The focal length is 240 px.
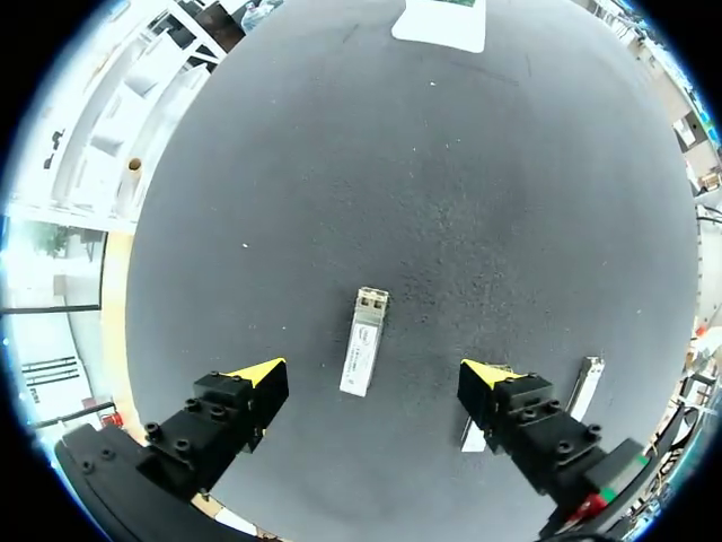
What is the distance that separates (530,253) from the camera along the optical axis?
10.9 centimetres

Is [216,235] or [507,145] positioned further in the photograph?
[216,235]

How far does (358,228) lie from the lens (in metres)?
0.124

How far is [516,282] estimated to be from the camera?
11.0cm

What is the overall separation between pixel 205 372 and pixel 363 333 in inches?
5.27

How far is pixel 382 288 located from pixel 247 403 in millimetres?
83

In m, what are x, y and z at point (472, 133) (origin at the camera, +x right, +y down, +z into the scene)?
(0.061, -0.086, 0.116)

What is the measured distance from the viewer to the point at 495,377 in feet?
0.248

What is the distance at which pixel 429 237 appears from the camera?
0.388ft

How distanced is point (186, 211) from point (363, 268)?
16.0cm

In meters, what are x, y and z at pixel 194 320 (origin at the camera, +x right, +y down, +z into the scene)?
(-0.135, 0.033, 0.142)

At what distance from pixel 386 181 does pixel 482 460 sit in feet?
0.598

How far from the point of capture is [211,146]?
14.8 centimetres

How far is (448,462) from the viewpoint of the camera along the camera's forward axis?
11.0 cm

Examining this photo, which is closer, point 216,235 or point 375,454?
point 375,454

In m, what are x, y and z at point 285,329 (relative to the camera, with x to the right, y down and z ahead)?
(-0.050, 0.031, 0.128)

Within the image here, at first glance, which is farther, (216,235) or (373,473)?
(216,235)

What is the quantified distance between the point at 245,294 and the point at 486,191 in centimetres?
15.5

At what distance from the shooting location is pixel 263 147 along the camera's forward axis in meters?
0.137

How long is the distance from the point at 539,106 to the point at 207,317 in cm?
28.9

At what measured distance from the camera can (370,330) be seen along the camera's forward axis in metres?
0.114
